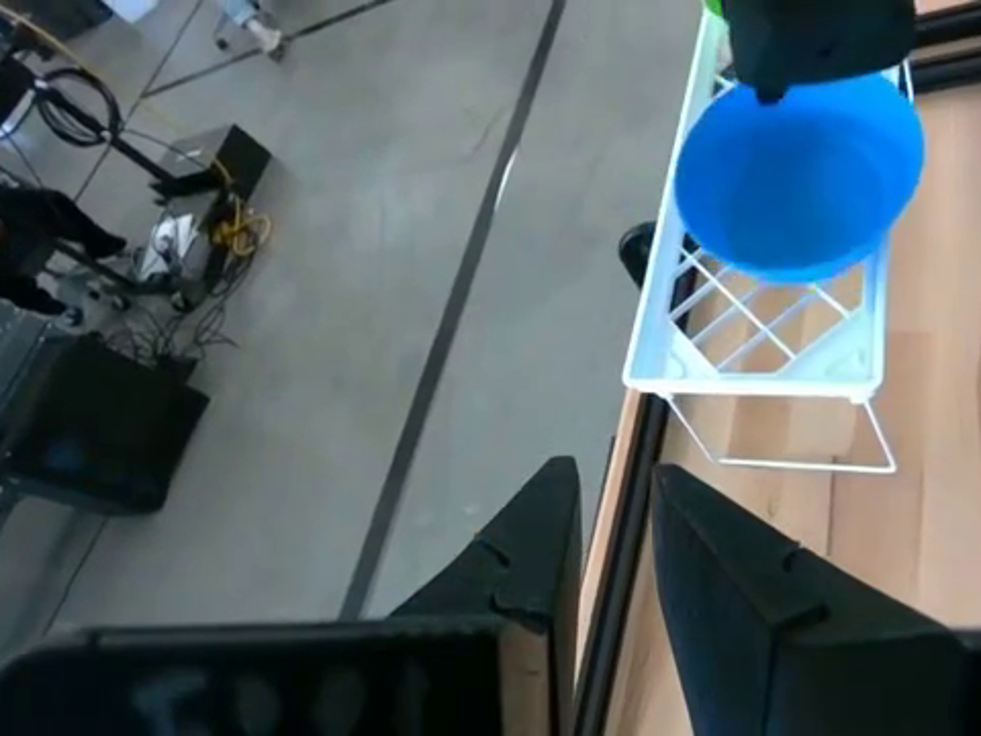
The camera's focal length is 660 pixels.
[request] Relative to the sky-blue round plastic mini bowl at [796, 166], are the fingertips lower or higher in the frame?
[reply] lower
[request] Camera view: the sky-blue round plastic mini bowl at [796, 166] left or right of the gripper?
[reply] right
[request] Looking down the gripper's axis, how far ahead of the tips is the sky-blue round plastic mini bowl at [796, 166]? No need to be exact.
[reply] around 255 mm
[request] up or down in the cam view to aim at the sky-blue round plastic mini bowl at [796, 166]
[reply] up
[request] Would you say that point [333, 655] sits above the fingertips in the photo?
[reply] no
